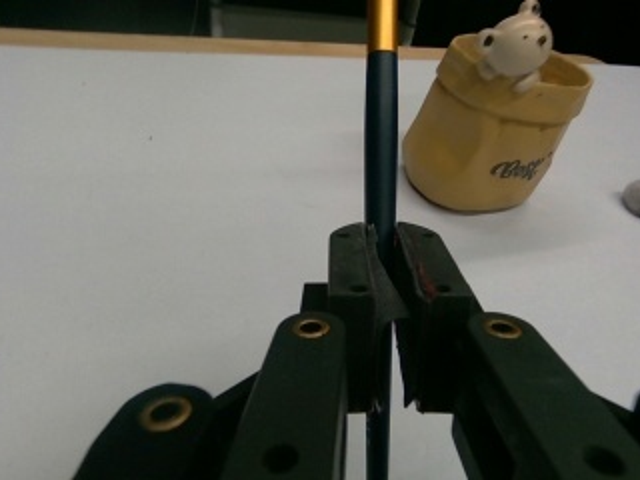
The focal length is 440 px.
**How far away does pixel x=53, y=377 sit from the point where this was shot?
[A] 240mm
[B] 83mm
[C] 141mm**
C

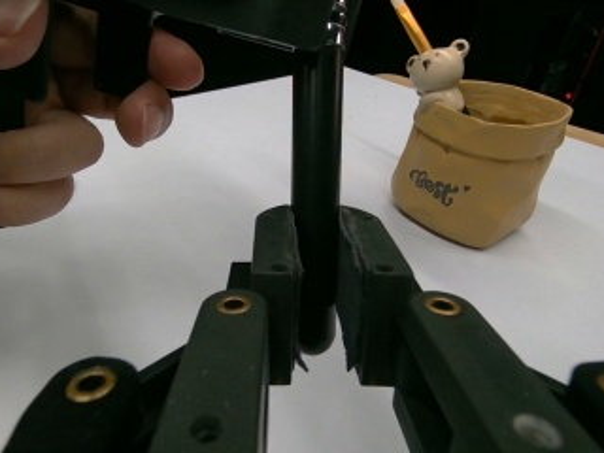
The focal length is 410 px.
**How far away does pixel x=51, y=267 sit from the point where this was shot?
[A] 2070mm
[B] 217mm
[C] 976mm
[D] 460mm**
B

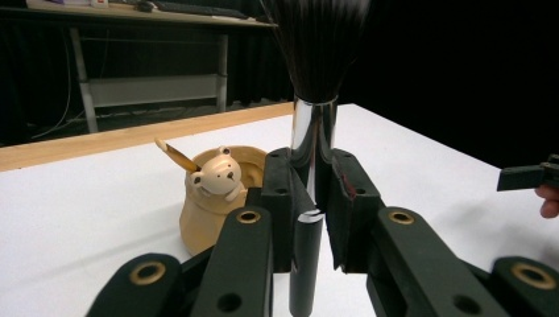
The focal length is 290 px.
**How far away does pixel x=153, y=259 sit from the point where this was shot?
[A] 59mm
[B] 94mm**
A

